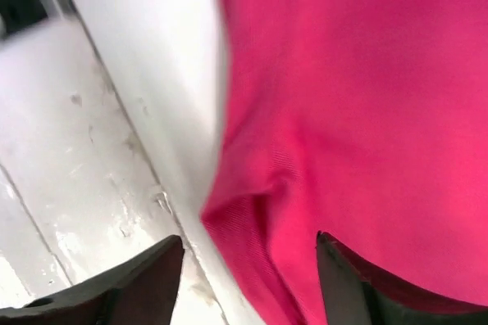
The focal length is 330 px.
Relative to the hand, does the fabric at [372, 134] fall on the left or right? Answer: right
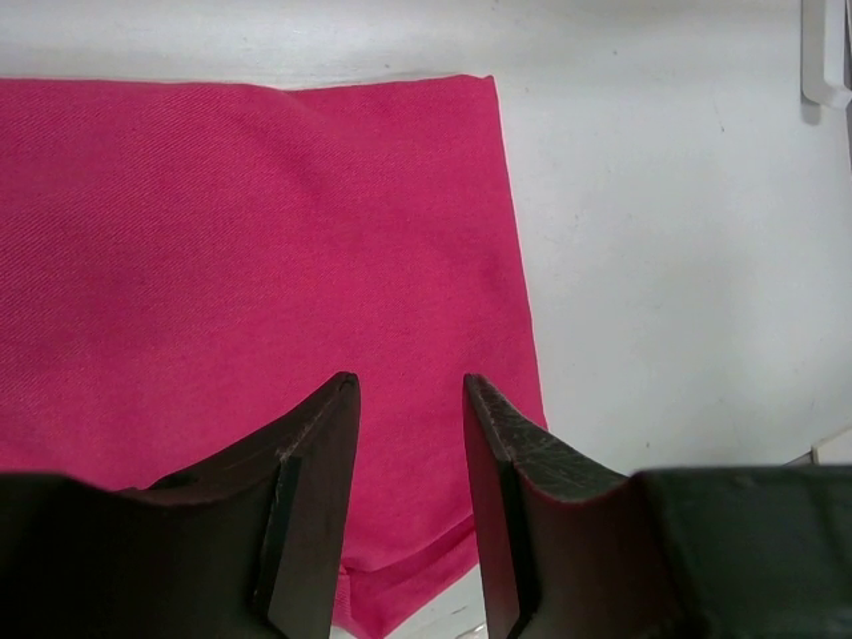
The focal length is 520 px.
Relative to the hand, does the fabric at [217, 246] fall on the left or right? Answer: left
